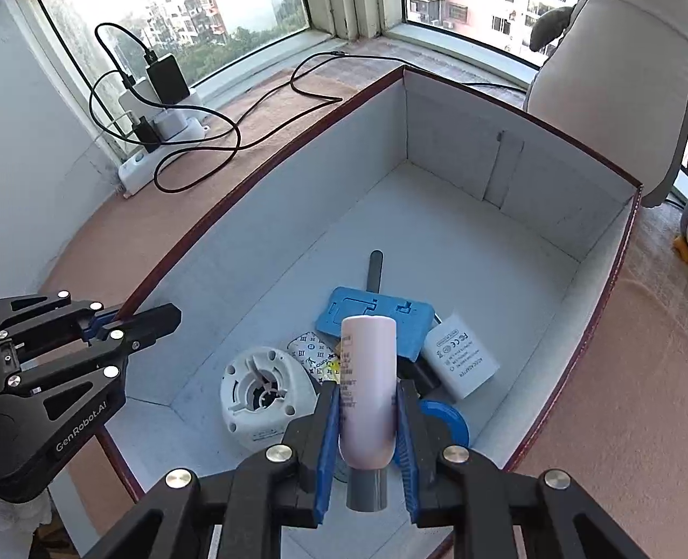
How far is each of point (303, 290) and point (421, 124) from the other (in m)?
0.166

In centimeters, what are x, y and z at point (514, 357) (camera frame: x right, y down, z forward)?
(11.7, 5.3, 20.3)

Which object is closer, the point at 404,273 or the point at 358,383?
the point at 358,383

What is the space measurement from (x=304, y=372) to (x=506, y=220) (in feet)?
0.661

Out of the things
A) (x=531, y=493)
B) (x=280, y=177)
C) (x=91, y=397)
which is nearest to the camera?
(x=531, y=493)

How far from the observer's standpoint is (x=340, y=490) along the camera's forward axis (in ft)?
0.596

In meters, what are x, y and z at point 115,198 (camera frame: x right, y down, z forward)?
(-0.305, -0.113, 0.358)

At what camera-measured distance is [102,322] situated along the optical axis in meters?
0.146

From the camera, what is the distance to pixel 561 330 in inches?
6.20

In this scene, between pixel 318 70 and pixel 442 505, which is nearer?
pixel 442 505

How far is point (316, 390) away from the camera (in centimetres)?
19.8

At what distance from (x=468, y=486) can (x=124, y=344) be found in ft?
0.521

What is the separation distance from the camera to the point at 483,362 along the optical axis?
184 mm

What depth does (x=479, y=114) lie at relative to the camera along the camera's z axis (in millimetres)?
199

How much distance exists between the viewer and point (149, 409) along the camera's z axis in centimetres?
19.6

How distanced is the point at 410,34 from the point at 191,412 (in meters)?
0.578

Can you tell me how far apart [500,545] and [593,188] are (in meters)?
0.217

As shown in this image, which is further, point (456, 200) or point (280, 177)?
point (456, 200)

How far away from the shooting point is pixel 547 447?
171 mm

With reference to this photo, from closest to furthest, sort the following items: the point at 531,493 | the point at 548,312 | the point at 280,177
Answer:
the point at 531,493 < the point at 280,177 < the point at 548,312

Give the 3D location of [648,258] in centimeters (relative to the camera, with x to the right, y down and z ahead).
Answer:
(28.9, -2.8, 21.8)

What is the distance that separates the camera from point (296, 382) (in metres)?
0.172

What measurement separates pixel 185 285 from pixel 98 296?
0.678 ft
